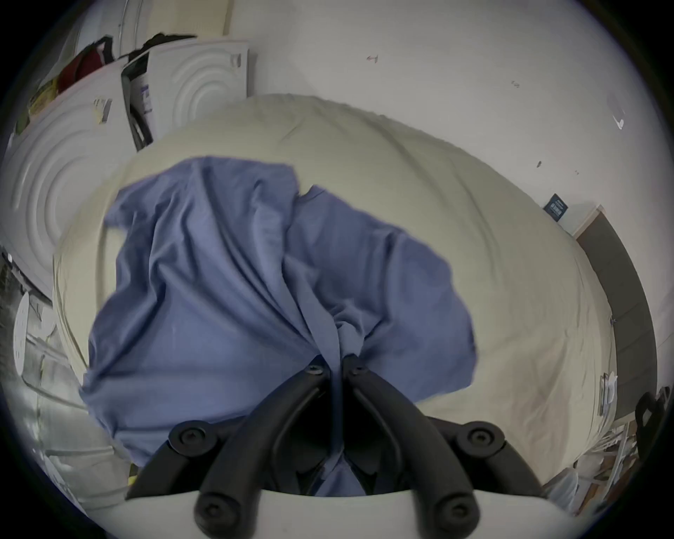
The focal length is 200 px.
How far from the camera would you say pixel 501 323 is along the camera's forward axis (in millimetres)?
210

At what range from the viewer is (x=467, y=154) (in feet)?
2.394

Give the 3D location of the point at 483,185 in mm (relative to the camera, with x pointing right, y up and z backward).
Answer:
(460, 266, -481)

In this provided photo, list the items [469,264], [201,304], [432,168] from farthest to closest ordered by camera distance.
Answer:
[432,168]
[469,264]
[201,304]

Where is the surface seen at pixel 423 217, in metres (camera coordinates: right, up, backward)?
(0.140, 0.087, -0.299)

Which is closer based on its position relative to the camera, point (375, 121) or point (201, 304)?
point (201, 304)

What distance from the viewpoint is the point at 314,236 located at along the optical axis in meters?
0.232

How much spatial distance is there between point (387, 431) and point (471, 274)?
0.271m

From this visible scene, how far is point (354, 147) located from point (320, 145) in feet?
0.265

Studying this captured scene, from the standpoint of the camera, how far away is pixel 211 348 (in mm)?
150

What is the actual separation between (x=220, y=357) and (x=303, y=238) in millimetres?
154

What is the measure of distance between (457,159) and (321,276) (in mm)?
729

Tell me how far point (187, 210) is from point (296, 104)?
84.8 cm

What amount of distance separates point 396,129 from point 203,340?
888 mm

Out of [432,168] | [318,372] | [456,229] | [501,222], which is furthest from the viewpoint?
[432,168]

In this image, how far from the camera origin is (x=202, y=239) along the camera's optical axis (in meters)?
0.183

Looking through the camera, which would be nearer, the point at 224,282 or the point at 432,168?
the point at 224,282

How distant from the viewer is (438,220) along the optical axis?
11.90 inches

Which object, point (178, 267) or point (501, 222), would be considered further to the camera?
point (501, 222)

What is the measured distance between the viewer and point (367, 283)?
0.214 m

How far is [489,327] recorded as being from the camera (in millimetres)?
204

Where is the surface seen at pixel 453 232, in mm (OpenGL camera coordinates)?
(194, 62, -292)

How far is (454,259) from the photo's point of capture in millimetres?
257
